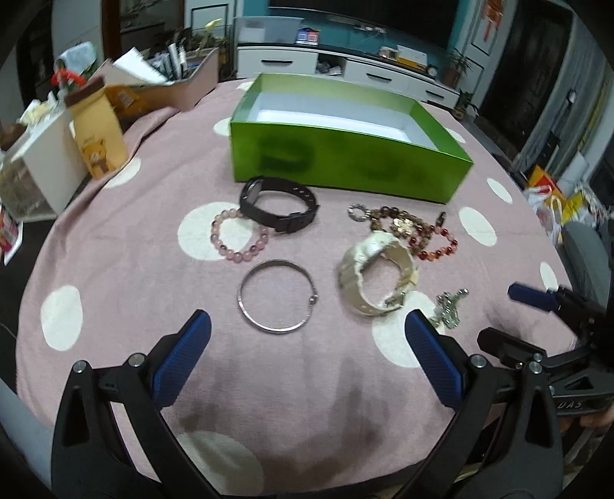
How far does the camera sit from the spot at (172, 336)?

Around 8.0 cm

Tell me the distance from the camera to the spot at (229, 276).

Around 18.1 cm

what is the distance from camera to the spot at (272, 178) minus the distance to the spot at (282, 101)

Around -12.4 cm

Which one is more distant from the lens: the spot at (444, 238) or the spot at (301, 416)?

The spot at (444, 238)

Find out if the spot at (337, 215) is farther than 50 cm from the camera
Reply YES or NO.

NO

